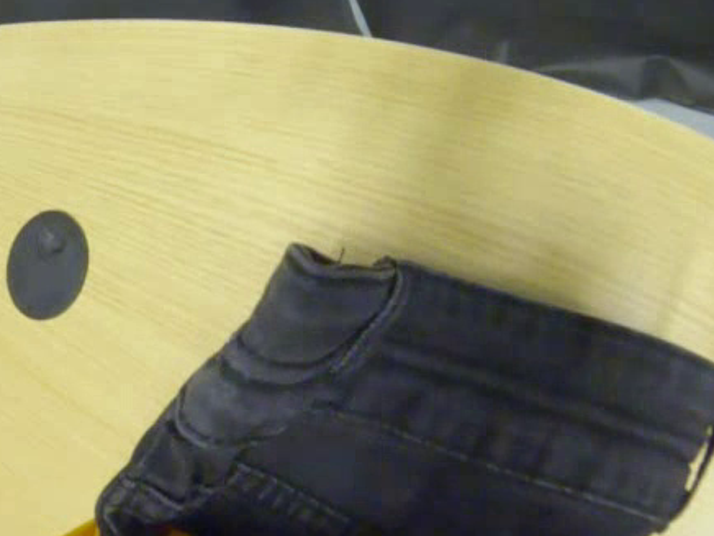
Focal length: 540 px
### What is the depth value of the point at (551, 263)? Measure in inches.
6.6 in

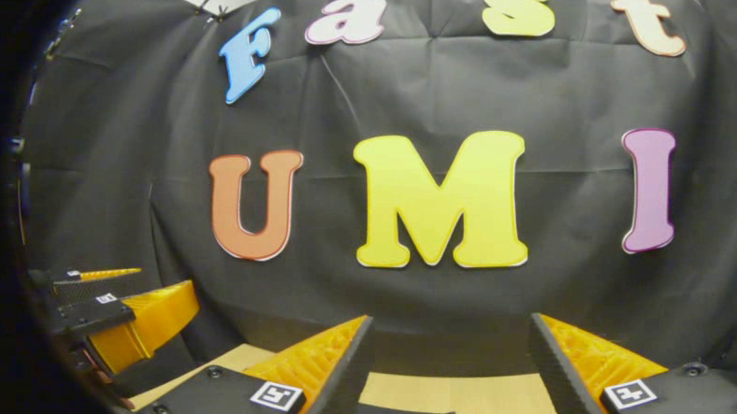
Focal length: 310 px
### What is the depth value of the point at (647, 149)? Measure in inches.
18.4 in

